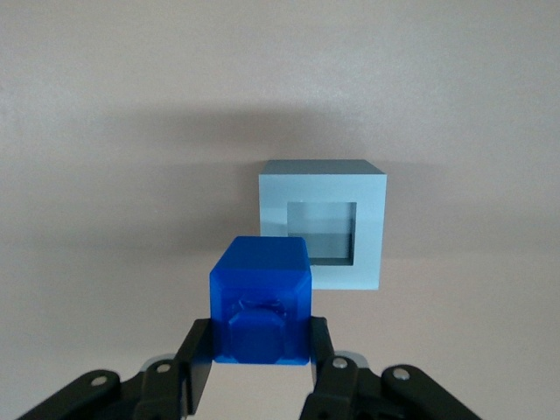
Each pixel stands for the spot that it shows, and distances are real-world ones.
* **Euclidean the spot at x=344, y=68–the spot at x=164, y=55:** 0.158m.
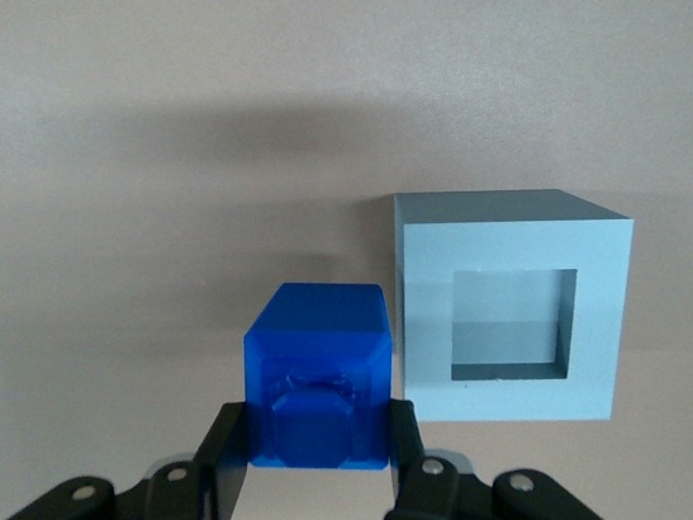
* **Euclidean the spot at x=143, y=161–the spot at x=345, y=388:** 0.189m.
